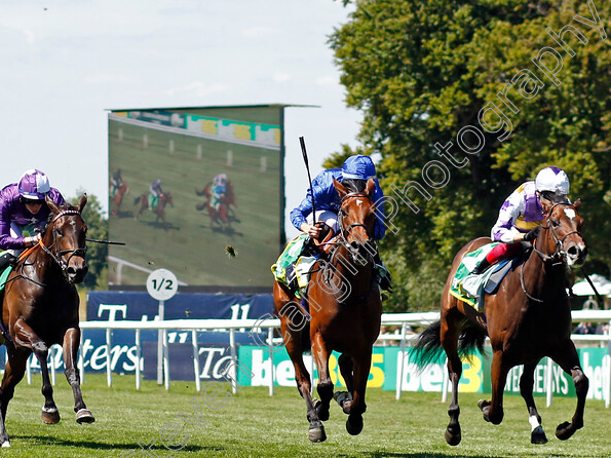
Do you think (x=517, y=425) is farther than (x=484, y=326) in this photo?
Yes

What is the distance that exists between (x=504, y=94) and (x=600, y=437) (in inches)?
1046

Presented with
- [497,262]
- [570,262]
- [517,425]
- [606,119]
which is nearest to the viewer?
[570,262]

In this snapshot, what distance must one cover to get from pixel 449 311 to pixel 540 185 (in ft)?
12.1

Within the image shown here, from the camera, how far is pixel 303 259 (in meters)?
18.2

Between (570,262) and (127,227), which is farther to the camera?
(127,227)

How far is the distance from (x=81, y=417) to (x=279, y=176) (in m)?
40.8

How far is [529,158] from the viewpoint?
53.3 meters

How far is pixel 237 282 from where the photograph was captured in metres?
59.4

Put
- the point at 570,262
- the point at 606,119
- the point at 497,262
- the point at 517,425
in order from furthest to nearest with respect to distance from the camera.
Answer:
the point at 606,119
the point at 517,425
the point at 497,262
the point at 570,262

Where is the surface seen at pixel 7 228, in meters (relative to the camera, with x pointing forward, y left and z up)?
(18.74, 2.54, 0.00)

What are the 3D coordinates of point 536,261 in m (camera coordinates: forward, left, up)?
(16.31, -1.71, -0.24)

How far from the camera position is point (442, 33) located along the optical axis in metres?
57.1

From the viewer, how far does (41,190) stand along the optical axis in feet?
60.6

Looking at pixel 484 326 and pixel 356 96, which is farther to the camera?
pixel 356 96

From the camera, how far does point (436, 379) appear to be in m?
34.9

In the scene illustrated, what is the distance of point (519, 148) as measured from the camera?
2138 inches

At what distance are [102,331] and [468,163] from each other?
16848 millimetres

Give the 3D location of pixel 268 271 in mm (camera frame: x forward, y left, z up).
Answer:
(58148, 975, -1124)

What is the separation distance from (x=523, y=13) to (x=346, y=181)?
41.7 m

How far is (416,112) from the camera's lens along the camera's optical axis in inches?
2282

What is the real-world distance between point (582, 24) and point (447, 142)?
271 inches

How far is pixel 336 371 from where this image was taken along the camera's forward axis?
36.4 m
